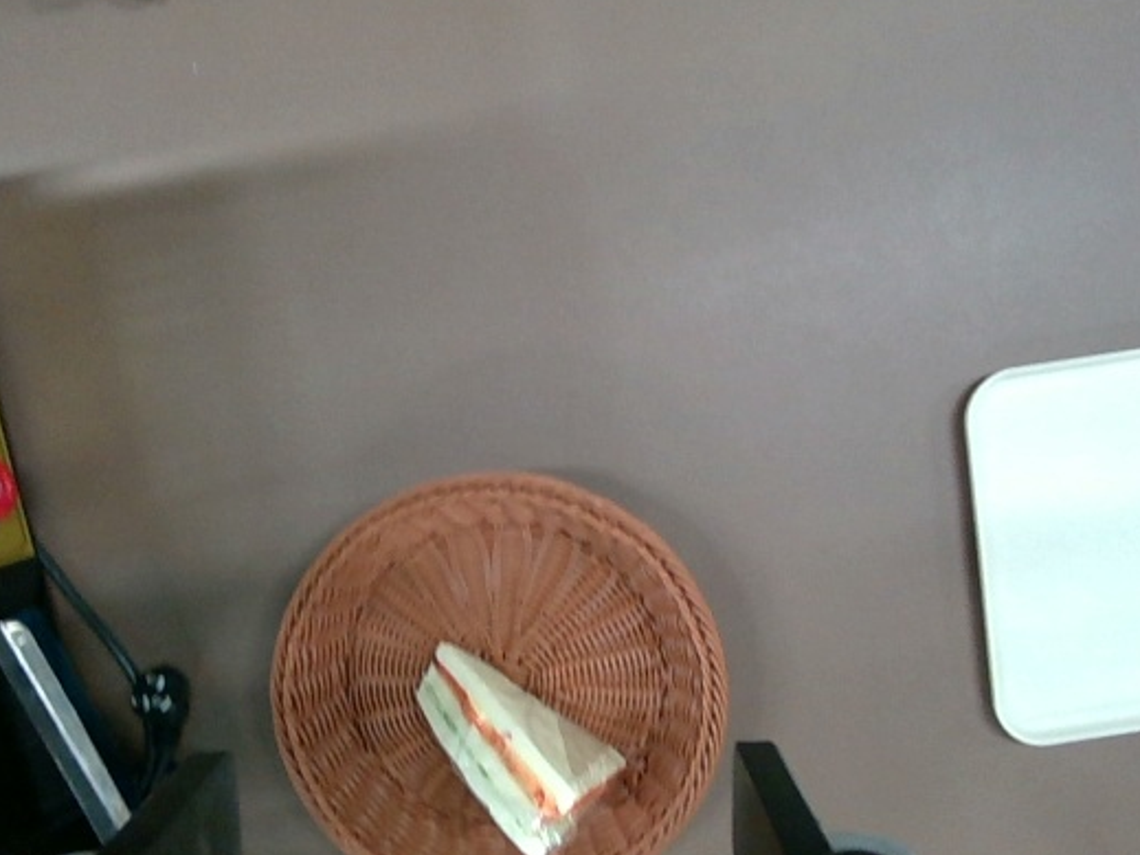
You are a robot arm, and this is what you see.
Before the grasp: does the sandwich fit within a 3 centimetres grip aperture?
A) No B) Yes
A
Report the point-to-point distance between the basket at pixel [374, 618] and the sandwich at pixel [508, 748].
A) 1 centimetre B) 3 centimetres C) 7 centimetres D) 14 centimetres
D
